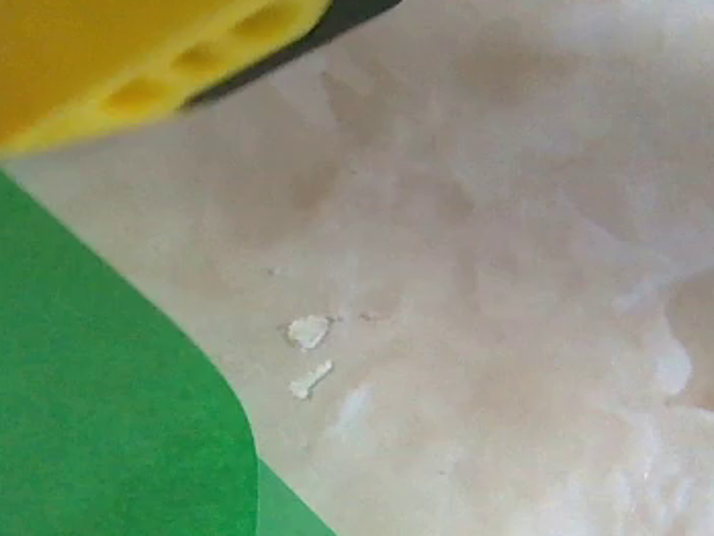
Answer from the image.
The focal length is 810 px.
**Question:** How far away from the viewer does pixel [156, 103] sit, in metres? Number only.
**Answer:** 0.123

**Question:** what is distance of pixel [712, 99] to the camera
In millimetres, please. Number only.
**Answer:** 224

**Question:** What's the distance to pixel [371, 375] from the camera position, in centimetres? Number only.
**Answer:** 16.4

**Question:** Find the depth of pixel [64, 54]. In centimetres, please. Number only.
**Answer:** 11.3

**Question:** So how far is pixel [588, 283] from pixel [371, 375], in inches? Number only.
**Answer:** 2.3

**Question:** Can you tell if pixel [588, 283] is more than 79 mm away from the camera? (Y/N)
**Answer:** Y

